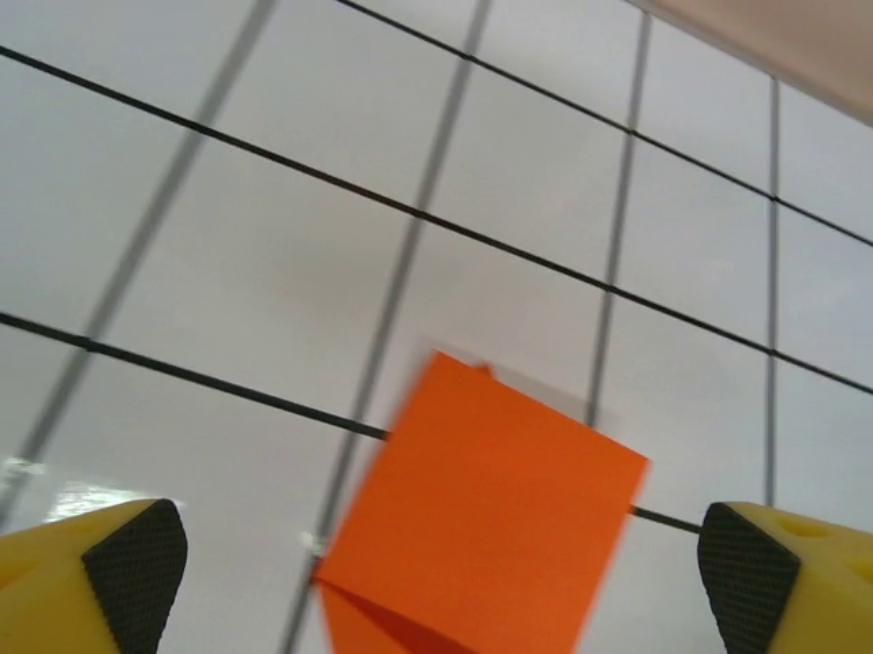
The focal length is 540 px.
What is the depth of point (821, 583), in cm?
6.6
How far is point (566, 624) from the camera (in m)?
0.19
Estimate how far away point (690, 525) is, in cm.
23.8
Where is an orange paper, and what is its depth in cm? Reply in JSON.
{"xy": [474, 545], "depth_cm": 19.7}
